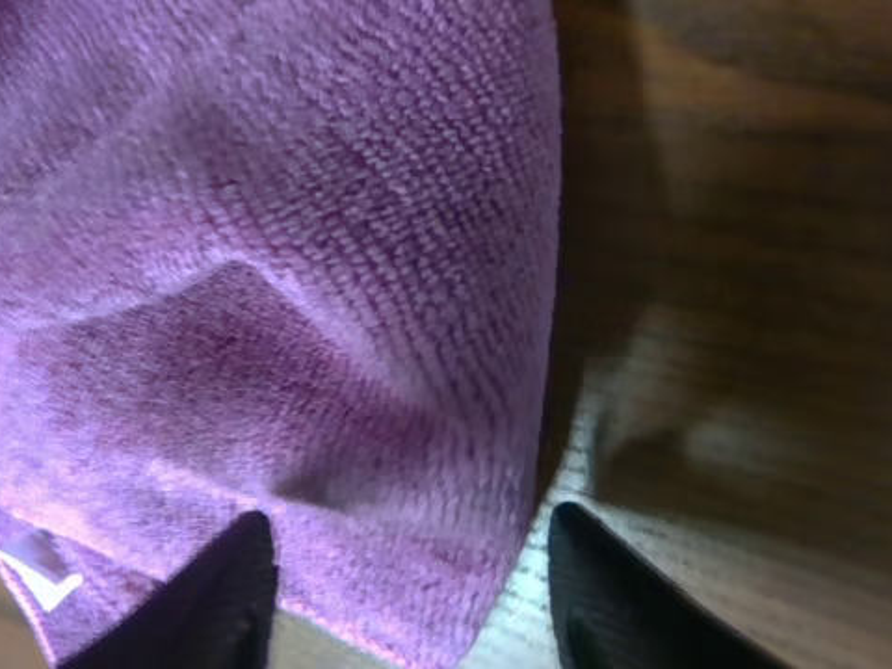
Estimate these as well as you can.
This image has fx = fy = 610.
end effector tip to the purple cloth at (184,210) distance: 60 millimeters
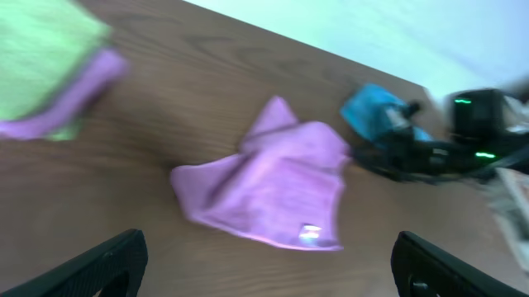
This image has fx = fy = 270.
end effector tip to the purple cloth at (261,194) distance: 295 millimeters
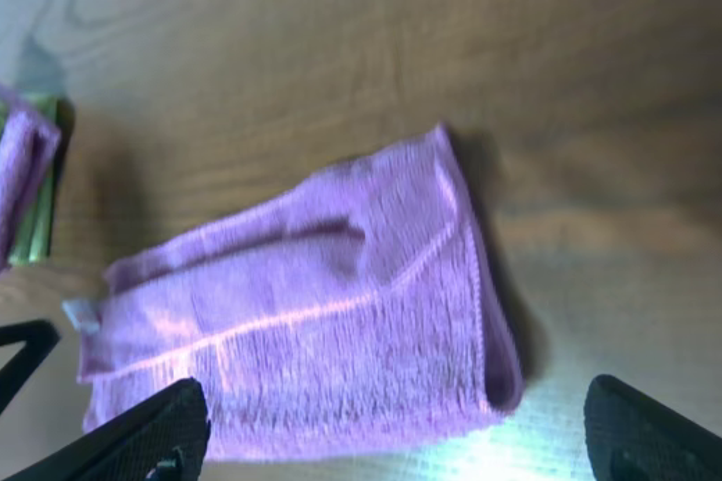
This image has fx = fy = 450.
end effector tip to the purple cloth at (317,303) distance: 112 millimeters
